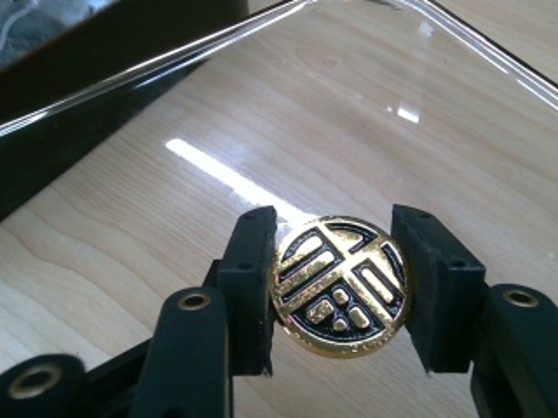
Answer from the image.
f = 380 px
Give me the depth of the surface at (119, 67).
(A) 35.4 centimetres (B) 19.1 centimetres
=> (B) 19.1 centimetres
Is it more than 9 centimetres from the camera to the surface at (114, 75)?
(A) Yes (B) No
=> (A) Yes
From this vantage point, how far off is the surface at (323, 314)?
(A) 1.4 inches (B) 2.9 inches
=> (B) 2.9 inches
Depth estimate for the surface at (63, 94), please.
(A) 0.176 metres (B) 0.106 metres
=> (A) 0.176 metres
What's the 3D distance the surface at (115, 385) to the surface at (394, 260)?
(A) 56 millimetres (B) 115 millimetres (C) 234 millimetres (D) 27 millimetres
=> (A) 56 millimetres
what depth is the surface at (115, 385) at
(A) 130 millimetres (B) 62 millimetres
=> (B) 62 millimetres
